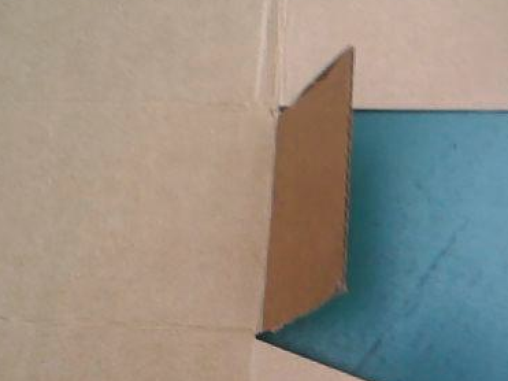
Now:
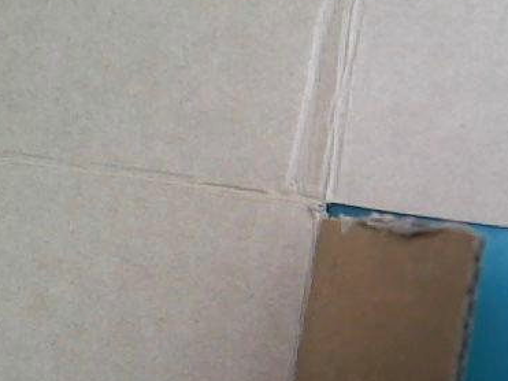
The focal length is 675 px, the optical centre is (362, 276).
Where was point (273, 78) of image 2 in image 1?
[241, 41]
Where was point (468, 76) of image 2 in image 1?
[351, 30]
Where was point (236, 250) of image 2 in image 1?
[228, 139]
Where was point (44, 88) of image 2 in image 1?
[101, 59]
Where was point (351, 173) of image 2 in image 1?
[292, 89]
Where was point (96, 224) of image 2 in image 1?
[141, 134]
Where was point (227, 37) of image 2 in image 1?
[212, 21]
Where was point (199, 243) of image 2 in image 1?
[206, 138]
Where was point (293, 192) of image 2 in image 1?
[260, 103]
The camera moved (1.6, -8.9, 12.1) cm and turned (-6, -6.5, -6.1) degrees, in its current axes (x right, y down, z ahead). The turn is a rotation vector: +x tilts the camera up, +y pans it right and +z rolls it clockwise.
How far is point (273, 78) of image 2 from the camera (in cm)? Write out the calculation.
In image 1: (241, 41)
Lens distortion: small
Corrected for the turn = (241, 41) rotated by (6, 6.5, 6.1) degrees = (345, -46)
Parallax in y = -46 − 78 = -124 px
Pixels from centre = -46 − 276 = -322 px
Depth = (focal length × move down − pixels from centre × move ahead) ÷ parallax = (675 × (-8.9) − (-322) × 12.1) ÷ (-124) = (-6007.5 − (-3896.2)) ÷ (-124) = -2111.3 ÷ (-124) = 17.0 cm
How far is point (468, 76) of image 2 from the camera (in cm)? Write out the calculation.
In image 1: (351, 30)
Lens distortion: small
Corrected for the turn = (351, 30) rotated by (6, 6.5, 6.1) degrees = (461, -51)
Parallax in y = -51 − 76 = -127 px
Pixels from centre = -51 − 276 = -327 px
Depth = (focal length × move down − pixels from centre × move ahead) ÷ parallax = (675 × (-8.9) − (-327) × 12.1) ÷ (-127) = (-6007.5 − (-3956.7)) ÷ (-127) = -2050.8 ÷ (-127) = 16.1 cm
